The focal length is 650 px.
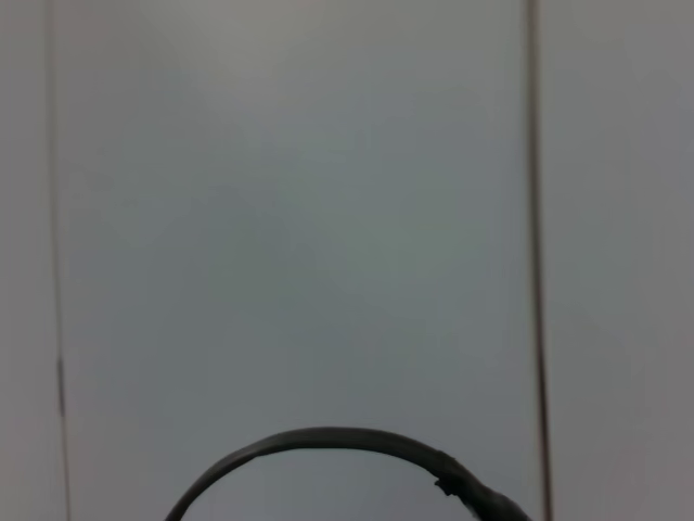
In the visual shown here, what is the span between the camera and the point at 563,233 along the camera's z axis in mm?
343

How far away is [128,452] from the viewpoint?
502 mm

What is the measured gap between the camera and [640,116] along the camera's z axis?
0.32 metres

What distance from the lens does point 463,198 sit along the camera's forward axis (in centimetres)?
36.7

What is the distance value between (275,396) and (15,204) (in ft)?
0.92

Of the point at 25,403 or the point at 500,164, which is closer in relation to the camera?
the point at 500,164

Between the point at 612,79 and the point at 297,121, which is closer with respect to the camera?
the point at 612,79

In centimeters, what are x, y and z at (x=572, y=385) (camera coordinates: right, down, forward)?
(11.4, 6.5, 34.6)

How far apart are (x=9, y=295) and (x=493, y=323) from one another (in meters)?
0.41

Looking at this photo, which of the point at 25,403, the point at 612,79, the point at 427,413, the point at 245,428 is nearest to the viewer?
the point at 612,79

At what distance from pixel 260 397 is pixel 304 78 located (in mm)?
211

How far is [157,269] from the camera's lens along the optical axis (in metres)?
0.48

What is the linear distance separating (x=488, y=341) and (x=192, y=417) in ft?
0.75

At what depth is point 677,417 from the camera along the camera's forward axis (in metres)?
0.32

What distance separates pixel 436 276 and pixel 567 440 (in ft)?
0.37

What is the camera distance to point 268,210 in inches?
16.94

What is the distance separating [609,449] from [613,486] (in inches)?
0.76

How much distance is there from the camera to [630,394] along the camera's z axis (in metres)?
0.33

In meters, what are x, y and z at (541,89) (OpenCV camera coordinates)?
(0.098, -0.090, 0.345)

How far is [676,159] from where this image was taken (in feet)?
1.04

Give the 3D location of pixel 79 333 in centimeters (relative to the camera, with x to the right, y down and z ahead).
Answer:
(-21.4, 5.6, 51.7)

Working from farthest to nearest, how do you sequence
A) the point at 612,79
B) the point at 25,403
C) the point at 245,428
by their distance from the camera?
the point at 25,403 → the point at 245,428 → the point at 612,79

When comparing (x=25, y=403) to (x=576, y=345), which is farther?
(x=25, y=403)
